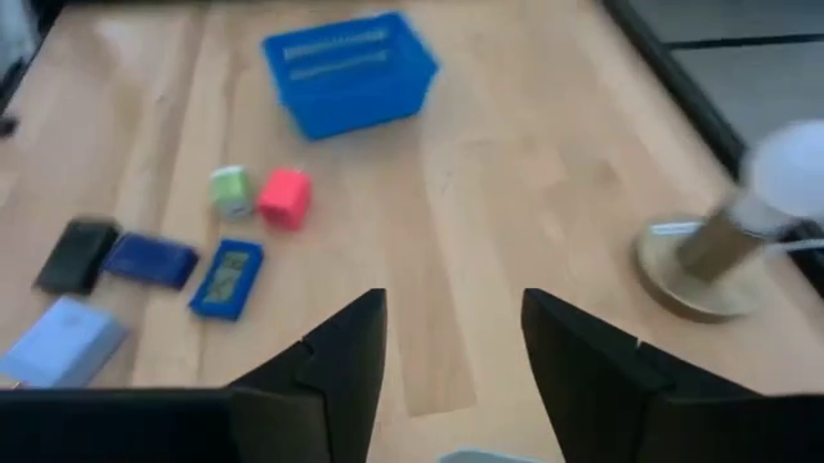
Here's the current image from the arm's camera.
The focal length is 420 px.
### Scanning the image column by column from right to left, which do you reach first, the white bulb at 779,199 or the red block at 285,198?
the white bulb

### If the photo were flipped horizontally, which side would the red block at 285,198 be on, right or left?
right

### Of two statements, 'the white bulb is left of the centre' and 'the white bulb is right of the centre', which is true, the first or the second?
the second

